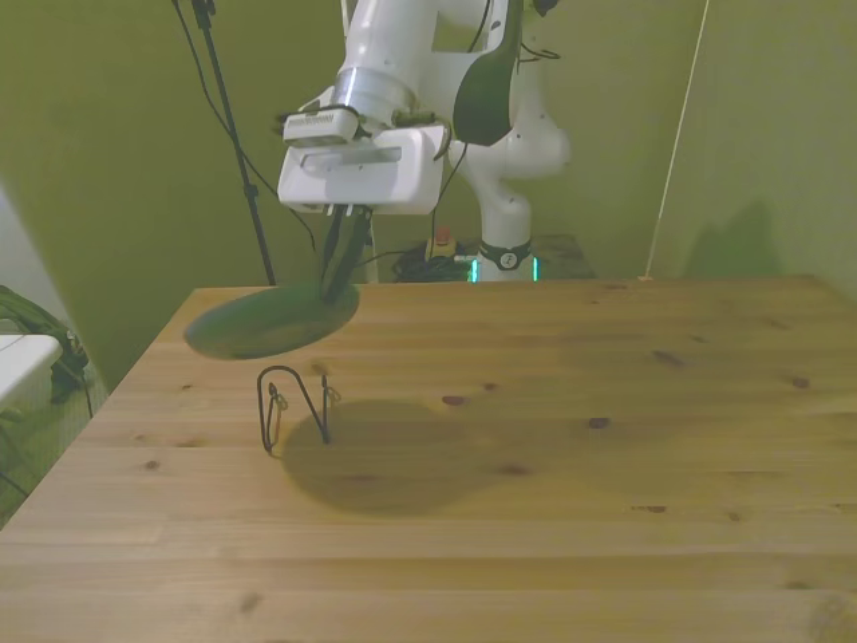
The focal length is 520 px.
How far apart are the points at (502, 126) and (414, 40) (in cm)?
13.6
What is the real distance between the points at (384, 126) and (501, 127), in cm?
15.7
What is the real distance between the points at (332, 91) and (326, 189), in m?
0.09
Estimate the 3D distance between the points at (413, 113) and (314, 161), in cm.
12.0
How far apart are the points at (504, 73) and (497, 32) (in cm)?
8.3
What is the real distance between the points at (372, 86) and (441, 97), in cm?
10.7
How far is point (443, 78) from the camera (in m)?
0.56
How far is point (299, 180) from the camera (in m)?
0.55
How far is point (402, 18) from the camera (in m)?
0.50
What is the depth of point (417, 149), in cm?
46.6
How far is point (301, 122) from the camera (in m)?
0.55
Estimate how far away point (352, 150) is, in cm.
51.7
